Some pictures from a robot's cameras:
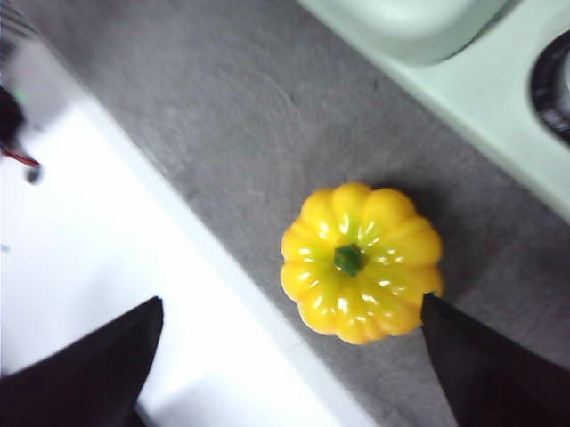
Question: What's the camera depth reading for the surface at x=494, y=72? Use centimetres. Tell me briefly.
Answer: Its depth is about 16.7 cm.

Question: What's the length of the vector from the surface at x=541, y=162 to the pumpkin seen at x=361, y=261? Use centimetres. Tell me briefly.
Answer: Just about 8.3 cm.

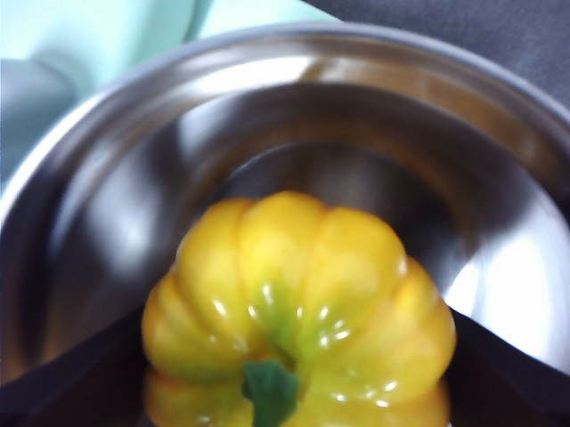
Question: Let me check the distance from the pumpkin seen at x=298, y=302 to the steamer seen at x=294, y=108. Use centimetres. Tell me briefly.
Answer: ~6.8 cm

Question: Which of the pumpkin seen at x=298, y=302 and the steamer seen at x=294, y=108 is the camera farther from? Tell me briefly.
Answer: Probably the steamer.

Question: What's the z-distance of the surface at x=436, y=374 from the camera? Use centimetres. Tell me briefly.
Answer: I'd say 8.1 cm.

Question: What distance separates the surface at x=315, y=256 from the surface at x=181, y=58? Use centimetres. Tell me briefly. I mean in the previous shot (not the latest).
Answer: Roughly 19.0 cm.

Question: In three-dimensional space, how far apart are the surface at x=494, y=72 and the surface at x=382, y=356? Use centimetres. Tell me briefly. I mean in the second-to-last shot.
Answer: I get 15.7 cm.

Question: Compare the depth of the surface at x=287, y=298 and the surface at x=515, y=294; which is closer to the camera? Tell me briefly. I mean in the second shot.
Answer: the surface at x=287, y=298

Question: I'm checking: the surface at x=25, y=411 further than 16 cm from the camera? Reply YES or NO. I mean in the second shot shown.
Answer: NO

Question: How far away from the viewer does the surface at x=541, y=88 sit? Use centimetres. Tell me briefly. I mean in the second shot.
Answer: Maybe 18.1 cm.

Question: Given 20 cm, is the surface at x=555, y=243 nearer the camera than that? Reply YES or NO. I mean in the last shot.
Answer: YES

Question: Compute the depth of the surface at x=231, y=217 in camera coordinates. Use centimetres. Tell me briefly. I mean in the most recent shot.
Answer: About 9.2 cm from the camera.

